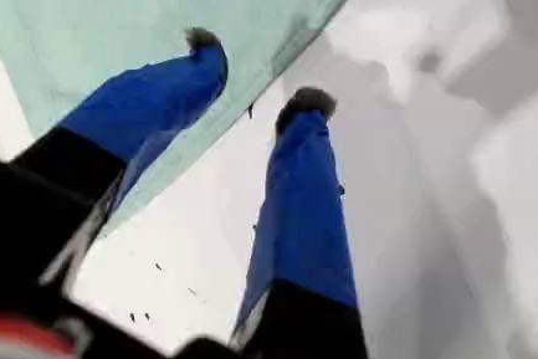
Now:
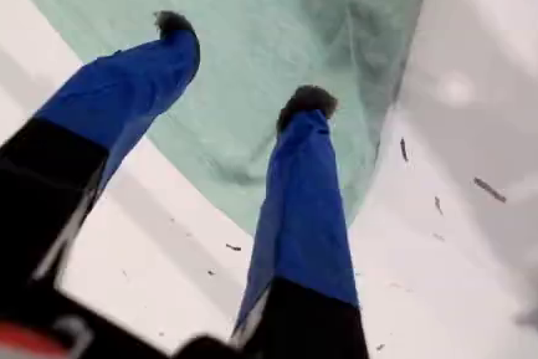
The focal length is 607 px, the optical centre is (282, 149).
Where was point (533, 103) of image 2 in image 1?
[376, 114]
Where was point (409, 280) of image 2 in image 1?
[185, 317]
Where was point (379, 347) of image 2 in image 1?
out of view
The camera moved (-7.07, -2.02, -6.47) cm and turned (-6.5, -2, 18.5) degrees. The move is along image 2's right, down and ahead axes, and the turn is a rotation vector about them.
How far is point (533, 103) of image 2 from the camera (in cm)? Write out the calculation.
Match in image 1: (376, 114)
Lens distortion: small
With the camera's turn undone = (376, 114) rotated by (6.5, 2, -18.5) degrees = (372, 13)
Disparity in x = 372 - 533 = -161 px
Pixels from centre = 372 - 282 = 90 px
Depth = (focal length * move right - pixels from centre * move ahead) / disparity = (607 * (-7.07) - 90 * (-6.47)) / (-161) = (-4291.49 - (-582.3)) / (-161) = -3709.19 / (-161) = 23.0 cm
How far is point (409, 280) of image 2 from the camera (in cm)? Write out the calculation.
Match in image 1: (185, 317)
Lens distortion: small
With the camera's turn undone = (185, 317) rotated by (6.5, 2, -18.5) degrees = (254, 263)
Disparity in x = 254 - 409 = -155 px
Pixels from centre = 254 - 282 = -28 px
Depth = (focal length * move right - pixels from centre * move ahead) / disparity = (607 * (-7.07) - (-28) * (-6.47)) / (-155) = (-4291.49 - 181.16) / (-155) = -4472.65 / (-155) = 28.9 cm
